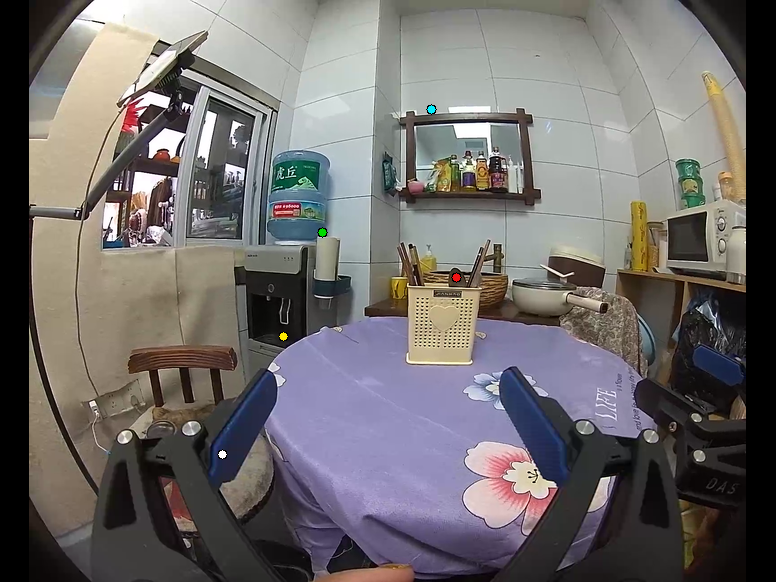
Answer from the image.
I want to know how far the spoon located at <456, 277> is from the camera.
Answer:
54.8 centimeters.
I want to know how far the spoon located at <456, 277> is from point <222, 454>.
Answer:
52.9 centimeters.
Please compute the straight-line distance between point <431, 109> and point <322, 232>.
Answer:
103.2 centimeters.
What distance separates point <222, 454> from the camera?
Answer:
5.9 centimeters.
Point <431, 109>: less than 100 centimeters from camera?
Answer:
Nope.
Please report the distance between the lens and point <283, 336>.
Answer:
111.6 centimeters.
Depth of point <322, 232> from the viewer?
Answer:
120.0 centimeters.
